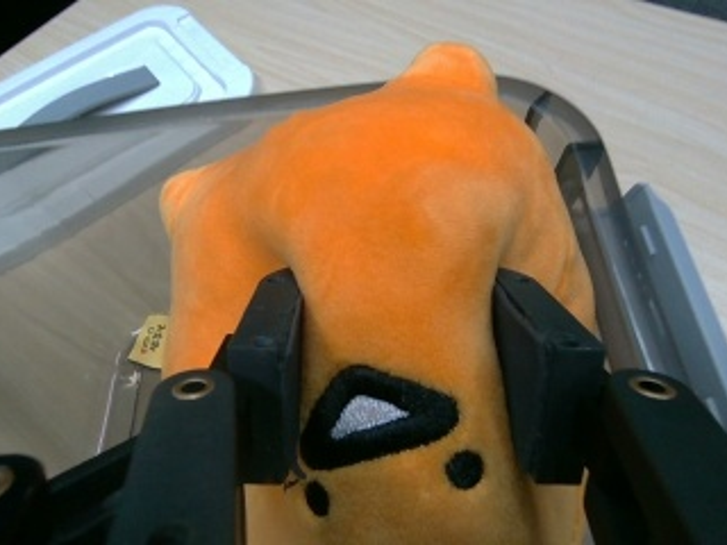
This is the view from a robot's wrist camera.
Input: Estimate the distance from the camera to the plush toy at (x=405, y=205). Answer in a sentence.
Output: The plush toy at (x=405, y=205) has a depth from the camera of 83 millimeters.
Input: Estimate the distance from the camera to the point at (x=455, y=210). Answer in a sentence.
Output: The point at (x=455, y=210) has a depth from the camera of 83 millimeters.
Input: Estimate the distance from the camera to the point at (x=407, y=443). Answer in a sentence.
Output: The point at (x=407, y=443) has a depth from the camera of 80 millimeters.
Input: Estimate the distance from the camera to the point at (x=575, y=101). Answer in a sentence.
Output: The point at (x=575, y=101) has a depth from the camera of 326 millimeters.
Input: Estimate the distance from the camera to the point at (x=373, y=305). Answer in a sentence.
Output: The point at (x=373, y=305) has a depth from the camera of 82 millimeters.
